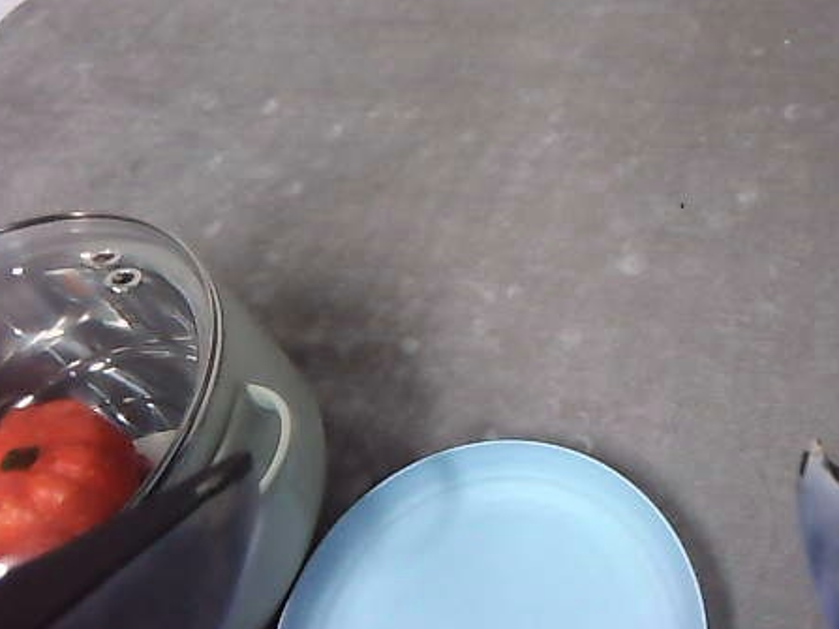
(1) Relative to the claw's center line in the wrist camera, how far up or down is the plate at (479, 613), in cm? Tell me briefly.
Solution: About 20.9 centimeters down.
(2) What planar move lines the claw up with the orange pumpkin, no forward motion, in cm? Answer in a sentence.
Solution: Go 21.8 centimeters left and 13.5 centimeters down.
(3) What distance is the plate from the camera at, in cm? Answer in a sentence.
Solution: It's roughly 40.5 centimeters from the lens.
